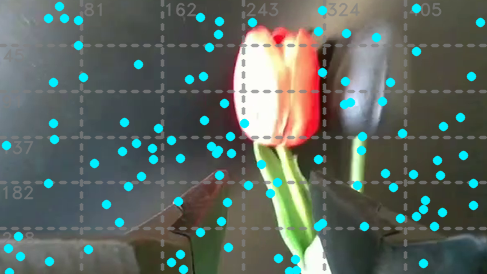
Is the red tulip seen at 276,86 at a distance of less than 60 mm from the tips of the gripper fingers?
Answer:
yes
